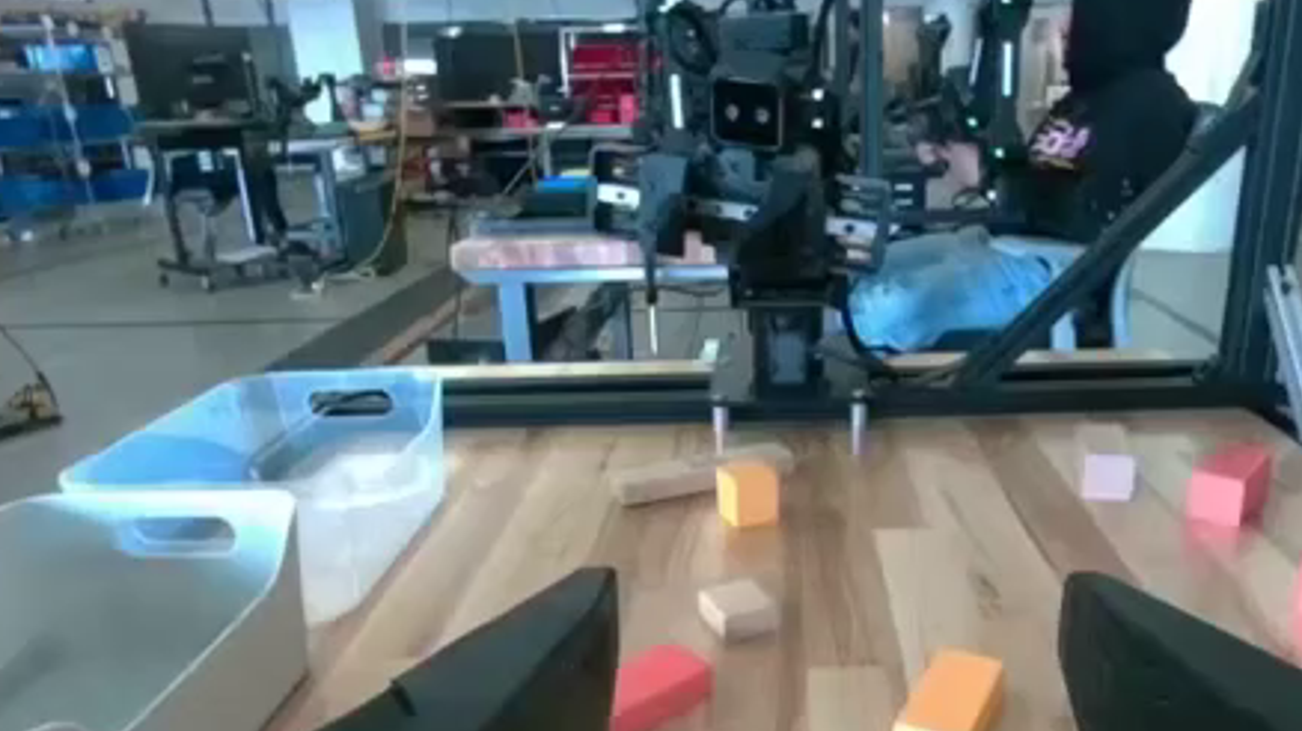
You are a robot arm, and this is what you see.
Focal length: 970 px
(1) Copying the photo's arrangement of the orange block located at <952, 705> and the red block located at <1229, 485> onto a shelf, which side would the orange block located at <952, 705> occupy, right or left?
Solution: left
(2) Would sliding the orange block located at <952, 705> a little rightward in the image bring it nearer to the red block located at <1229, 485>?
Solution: yes
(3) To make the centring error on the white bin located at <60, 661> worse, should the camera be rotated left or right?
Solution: right
